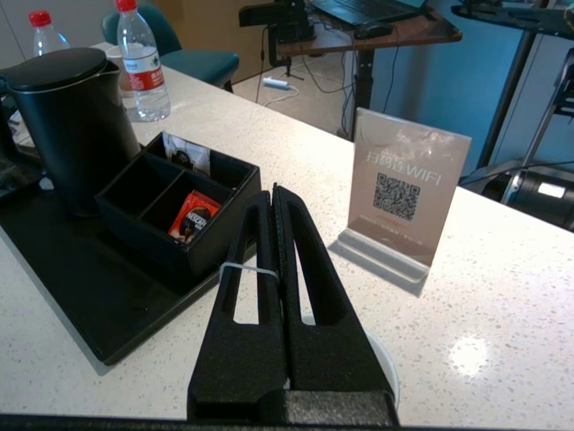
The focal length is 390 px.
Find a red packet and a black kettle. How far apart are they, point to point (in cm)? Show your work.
Red packet: pixel (200, 207), depth ≈ 44.6 cm
Black kettle: pixel (62, 88), depth ≈ 43.8 cm
Difference in the image plane ≈ 20.7 cm
Depth difference = 44.6 − 43.8 = 0.8 cm
Total distance = √(difference in the image plane² + depth difference²) = √(20.7² + 0.8²) = 20.7 cm
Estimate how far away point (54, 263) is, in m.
0.483
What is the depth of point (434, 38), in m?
1.038
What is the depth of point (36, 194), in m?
0.605
